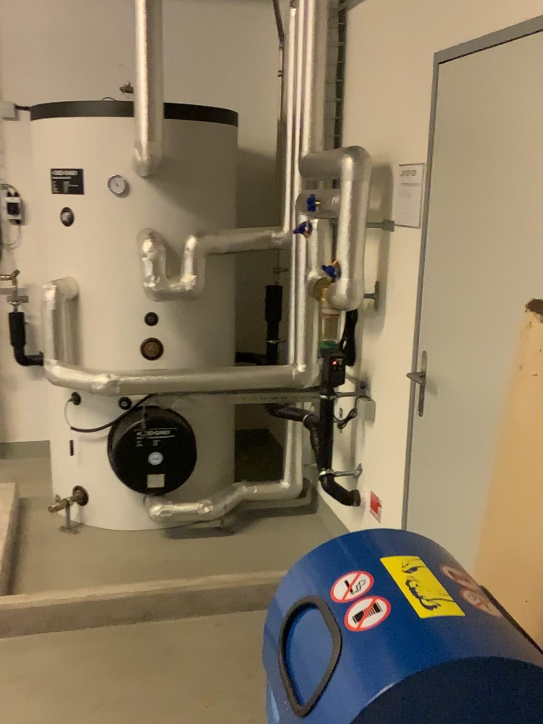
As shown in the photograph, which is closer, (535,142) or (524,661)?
(524,661)

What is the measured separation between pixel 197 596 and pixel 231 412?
3.90 feet

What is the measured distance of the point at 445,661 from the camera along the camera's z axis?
3.15ft

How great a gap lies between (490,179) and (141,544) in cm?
231

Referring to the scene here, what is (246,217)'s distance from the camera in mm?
4897

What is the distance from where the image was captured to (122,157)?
3442 mm

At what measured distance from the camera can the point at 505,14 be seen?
218 centimetres

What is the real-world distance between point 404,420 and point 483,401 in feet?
2.22

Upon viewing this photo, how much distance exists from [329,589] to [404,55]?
2191 mm

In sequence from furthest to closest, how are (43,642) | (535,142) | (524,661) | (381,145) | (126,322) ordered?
1. (126,322)
2. (381,145)
3. (43,642)
4. (535,142)
5. (524,661)

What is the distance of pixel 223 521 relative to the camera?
3.92 meters

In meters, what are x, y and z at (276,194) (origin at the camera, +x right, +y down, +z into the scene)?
(0.03, -0.99, 4.82)

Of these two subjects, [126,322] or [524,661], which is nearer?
[524,661]

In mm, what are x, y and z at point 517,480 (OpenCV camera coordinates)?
(444, 215, 1453)

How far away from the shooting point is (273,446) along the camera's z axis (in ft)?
15.6

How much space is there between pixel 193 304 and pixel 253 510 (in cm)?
110

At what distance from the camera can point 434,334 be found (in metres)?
2.68

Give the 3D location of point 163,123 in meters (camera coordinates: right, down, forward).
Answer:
(-0.48, -1.05, 3.58)

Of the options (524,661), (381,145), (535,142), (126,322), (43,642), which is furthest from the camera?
(126,322)

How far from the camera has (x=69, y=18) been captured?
14.4ft

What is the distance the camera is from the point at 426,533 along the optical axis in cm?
275

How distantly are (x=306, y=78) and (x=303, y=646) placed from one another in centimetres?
295
